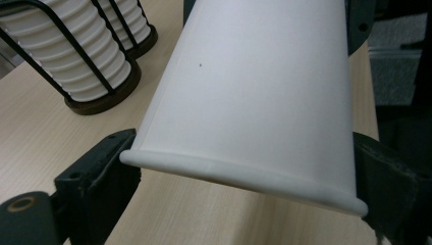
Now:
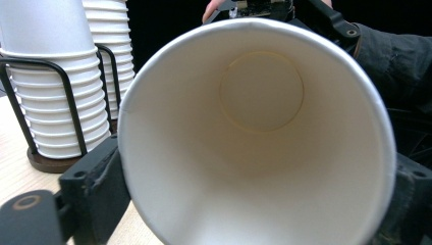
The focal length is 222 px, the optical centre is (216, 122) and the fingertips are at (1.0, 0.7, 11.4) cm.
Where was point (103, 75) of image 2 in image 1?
[95, 0]
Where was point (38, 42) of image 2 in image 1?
out of view
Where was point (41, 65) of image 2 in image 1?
[20, 5]
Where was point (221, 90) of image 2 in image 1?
out of view
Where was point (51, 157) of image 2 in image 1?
[84, 101]
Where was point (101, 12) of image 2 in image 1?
out of view
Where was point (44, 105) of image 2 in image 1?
[50, 51]
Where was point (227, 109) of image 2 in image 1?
out of view
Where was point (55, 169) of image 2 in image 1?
[92, 111]
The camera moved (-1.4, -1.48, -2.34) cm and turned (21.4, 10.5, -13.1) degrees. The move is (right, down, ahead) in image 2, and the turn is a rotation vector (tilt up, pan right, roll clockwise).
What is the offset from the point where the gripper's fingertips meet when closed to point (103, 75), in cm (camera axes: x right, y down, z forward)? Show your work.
In image 1: (95, 0)
Lens distortion: small
With the camera's turn undone = (95, 0) rotated by (-21.4, -10.5, 13.1) degrees = (81, 59)
Parallax in x = 81 − 103 = -22 px
Pixels from centre = 81 − 216 = -135 px
Depth = (focal length × move right − pixels from centre × move ahead) / parallax = (222 × (-1.4) − (-135) × (-2.34)) / (-22) = (-310.8 − 315.9) / (-22) = -626.7 / (-22) = 28.5 cm
Right of the camera ≈ -14.6 cm
Down from the camera ≈ -6.2 cm
From the fingertips = (right, down, depth) − fingertips = (-14.6, -6.2, 28.5) − (1.0, 0.7, 11.4) = (-15.6, -6.9, 17.1) cm
If I closed now, would that point be between the fingertips? no
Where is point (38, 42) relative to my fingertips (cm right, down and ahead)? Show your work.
In image 1: out of view, so can't triangulate
Depth by eye ≈ 20.6 cm
Right of the camera ≈ -16.7 cm
Down from the camera ≈ -7.5 cm
From the fingertips = (right, down, depth) − fingertips = (-16.7, -7.5, 20.6) − (1.0, 0.7, 11.4) = (-17.7, -8.2, 9.2) cm
If I closed now, would that point be between the fingertips? no
